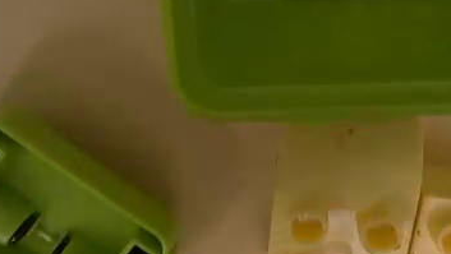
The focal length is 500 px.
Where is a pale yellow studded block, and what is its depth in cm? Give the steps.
Pixel: (349, 179)
Edge pixels: (274, 205), (414, 218)
Size in pixels = √((414 - 274)² + (218 - 205)²) = 141 px
Physical size ≈ 3.2 cm
Distance from the camera = focal length · physical size / size in pixels = 500 · 3.2 / 141 = 11.3 cm
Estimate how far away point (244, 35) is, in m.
0.091
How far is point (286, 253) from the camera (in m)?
0.116
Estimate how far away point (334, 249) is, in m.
0.115
